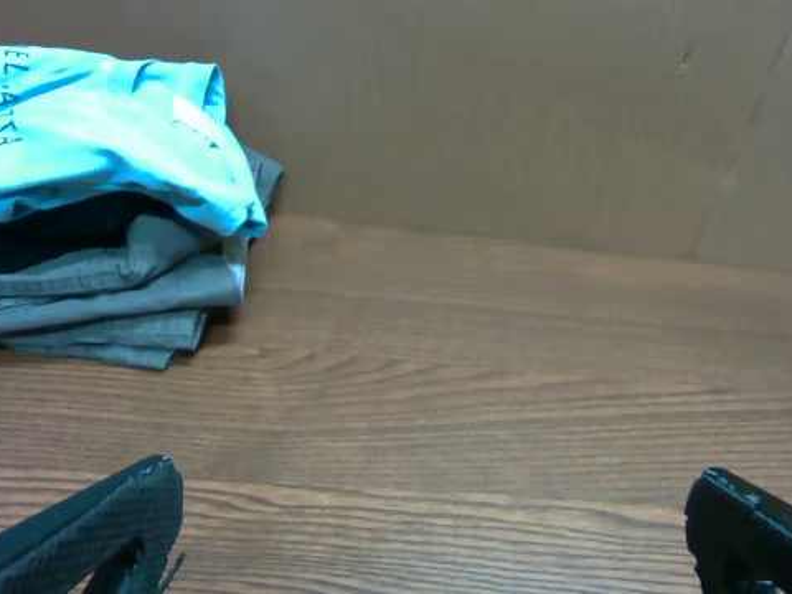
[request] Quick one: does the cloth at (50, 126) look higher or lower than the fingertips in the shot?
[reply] higher
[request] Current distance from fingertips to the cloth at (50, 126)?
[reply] about 368 mm
